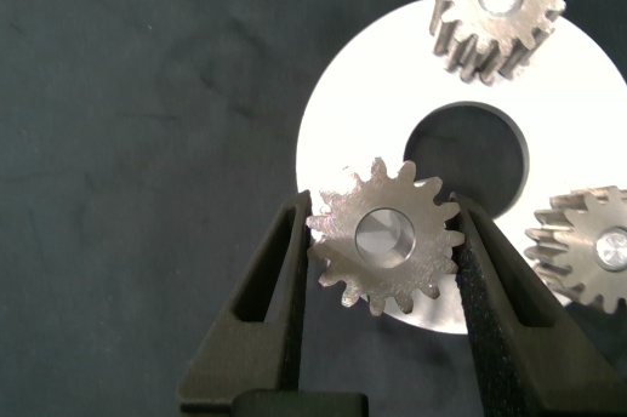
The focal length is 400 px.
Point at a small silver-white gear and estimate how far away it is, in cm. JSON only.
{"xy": [382, 253], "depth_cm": 10.8}
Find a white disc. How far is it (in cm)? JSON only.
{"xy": [565, 104], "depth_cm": 15.6}
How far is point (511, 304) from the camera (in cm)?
9.1
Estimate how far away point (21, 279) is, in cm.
18.7
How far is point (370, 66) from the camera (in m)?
0.157
